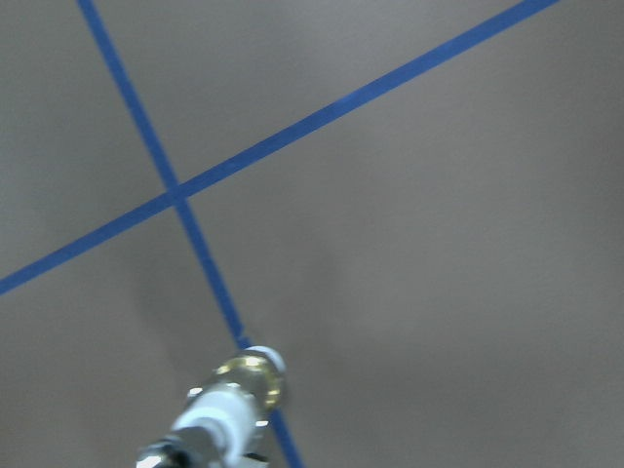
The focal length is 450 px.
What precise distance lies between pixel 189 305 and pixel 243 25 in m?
0.189

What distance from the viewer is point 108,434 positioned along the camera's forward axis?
0.322m

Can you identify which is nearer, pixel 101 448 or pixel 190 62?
pixel 190 62

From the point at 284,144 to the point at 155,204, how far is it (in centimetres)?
9.8

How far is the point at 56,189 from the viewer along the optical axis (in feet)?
1.047

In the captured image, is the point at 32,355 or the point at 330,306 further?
the point at 32,355

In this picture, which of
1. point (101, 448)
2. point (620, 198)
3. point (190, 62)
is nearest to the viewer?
point (620, 198)

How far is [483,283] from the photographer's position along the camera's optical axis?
0.280 metres

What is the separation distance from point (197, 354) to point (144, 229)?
93 millimetres

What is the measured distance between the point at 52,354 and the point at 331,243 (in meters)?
0.219

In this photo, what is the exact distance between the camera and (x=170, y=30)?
30.2 cm

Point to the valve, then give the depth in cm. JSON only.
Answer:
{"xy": [233, 401], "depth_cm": 22.4}

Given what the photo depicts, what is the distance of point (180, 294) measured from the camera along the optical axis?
0.309 meters

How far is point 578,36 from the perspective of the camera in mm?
265

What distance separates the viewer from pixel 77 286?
32.0cm

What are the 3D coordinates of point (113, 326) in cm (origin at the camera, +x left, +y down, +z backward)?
(13.9, 6.5, -31.8)

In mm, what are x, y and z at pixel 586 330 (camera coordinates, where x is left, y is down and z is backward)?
(-166, 58, -272)

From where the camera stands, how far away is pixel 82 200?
1.038ft
